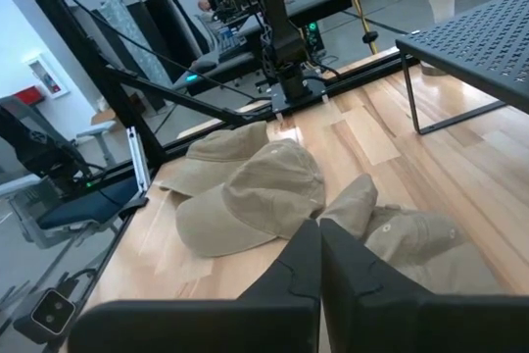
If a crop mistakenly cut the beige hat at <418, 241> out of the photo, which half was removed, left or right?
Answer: Right
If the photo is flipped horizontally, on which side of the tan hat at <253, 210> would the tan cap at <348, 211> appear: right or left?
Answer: Left
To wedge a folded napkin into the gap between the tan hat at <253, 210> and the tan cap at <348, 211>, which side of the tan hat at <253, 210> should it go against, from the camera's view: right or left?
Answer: Right
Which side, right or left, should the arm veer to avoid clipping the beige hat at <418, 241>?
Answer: Left
